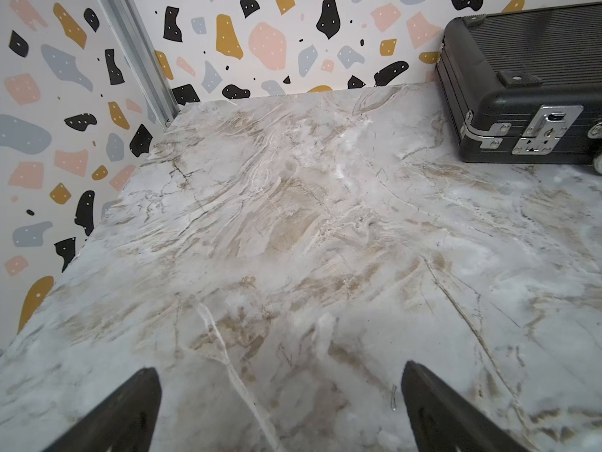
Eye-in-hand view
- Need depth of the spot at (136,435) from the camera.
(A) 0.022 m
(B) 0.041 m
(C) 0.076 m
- C
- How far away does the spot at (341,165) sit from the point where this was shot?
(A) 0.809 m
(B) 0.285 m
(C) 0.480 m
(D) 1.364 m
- B
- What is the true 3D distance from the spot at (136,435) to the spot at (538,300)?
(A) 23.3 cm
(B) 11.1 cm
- A
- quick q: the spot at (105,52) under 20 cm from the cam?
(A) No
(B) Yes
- A
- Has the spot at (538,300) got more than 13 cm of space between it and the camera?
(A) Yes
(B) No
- A
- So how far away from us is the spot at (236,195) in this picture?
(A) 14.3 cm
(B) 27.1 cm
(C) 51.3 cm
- B
